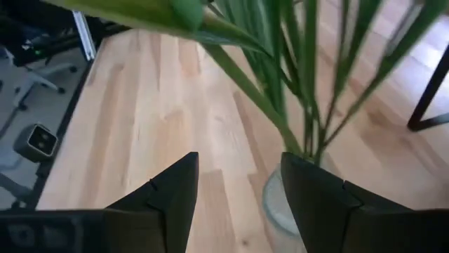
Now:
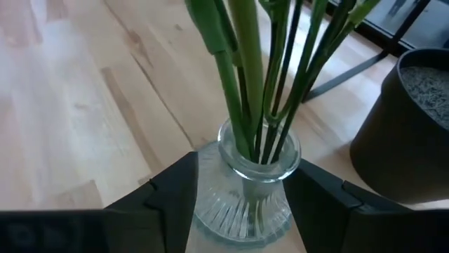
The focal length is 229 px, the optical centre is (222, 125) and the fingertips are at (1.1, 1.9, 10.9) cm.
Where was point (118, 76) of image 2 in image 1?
[244, 98]
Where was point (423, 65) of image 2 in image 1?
out of view
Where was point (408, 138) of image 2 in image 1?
out of view
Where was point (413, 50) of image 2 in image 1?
out of view
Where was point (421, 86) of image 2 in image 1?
out of view
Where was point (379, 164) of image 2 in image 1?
out of view
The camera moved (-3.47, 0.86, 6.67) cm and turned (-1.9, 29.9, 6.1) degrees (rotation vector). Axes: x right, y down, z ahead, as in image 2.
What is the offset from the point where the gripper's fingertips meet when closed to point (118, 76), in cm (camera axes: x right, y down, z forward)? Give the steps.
In image 1: (244, 98)
Lens distortion: small
With the camera's turn undone = (244, 98) rotated by (1.9, -29.9, -6.1) degrees = (114, 92)
Disparity in y = 92 - 76 = 16 px
Pixels from centre = 92 - 125 = -33 px
Depth = (focal length × move down - pixels from centre × move ahead) / disparity = (229 × 0.86 - (-33) × 6.67) / 16 = (196.94 - (-220.11)) / 16 = 417.05 / 16 = 26.1 cm
Right of the camera ≈ -12.1 cm
Down from the camera ≈ -5.6 cm
From the fingertips = (right, down, depth) - fingertips = (-12.1, -5.6, 26.1) - (1.1, 1.9, 10.9) = (-13.2, -7.5, 15.2) cm
Would the fingertips close on that exact spot? no
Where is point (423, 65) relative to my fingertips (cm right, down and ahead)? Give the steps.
In image 1: out of view, so can't triangulate
Estimated depth ≈ 20.2 cm
Right of the camera ≈ 18.0 cm
Down from the camera ≈ -5.3 cm
From the fingertips = (right, down, depth) - fingertips = (18.0, -5.3, 20.2) - (1.1, 1.9, 10.9) = (16.9, -7.2, 9.3) cm
Would the fingertips close on that exact spot? no
